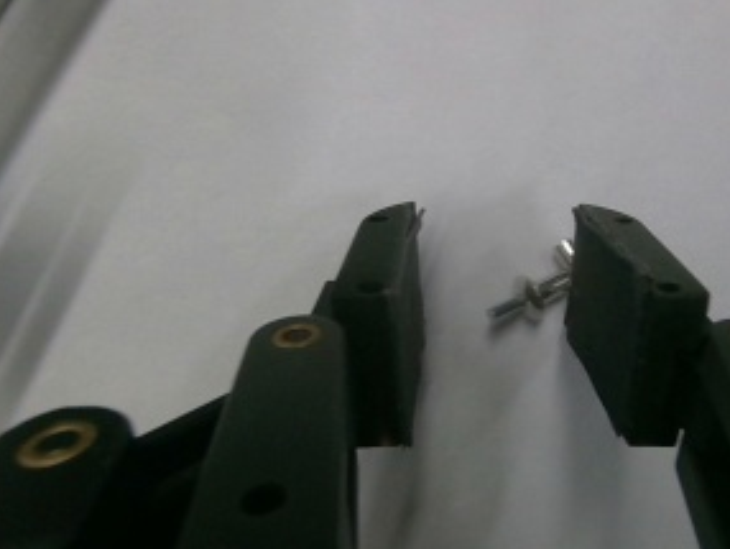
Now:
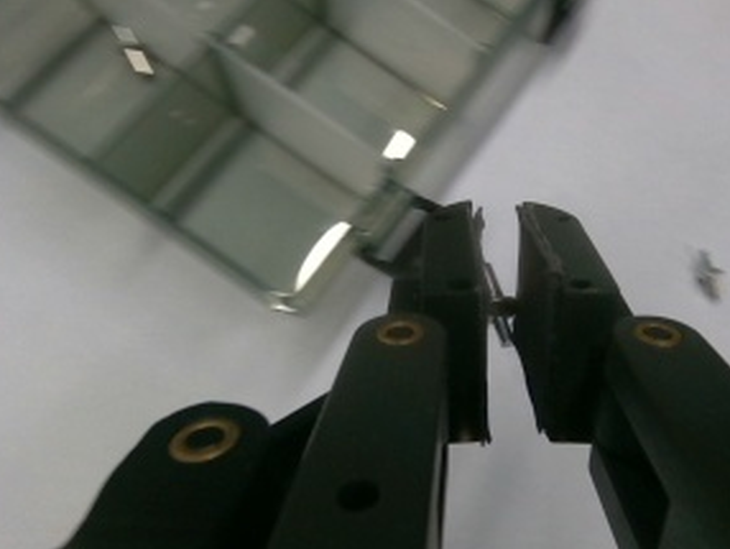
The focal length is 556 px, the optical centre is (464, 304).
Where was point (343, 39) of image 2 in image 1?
out of view
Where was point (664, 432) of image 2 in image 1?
on the gripper
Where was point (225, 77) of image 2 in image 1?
out of view
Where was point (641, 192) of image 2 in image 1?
[404, 50]
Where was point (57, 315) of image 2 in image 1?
out of view
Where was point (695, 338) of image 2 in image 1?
on the gripper
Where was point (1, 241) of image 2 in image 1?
out of view
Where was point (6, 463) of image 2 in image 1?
out of view
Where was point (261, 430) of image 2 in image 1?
on the gripper
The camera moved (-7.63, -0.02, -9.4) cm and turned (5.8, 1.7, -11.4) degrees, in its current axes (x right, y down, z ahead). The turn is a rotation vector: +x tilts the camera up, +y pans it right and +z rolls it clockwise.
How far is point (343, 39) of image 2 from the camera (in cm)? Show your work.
Match in image 1: out of view, so can't triangulate
Depth by eye ≈ 20.9 cm
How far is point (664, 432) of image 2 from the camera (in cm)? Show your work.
Match in image 1: it moves with the camera, so can't triangulate
Depth by eye ≈ 6.5 cm
